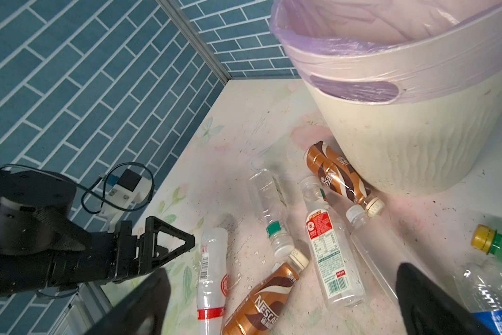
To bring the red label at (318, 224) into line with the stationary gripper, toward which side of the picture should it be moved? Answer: left
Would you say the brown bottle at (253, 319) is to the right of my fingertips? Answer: nope
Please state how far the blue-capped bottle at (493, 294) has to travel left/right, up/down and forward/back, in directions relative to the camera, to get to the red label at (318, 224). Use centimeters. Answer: 17.6 cm left, 3.5 cm up, 11.9 cm forward
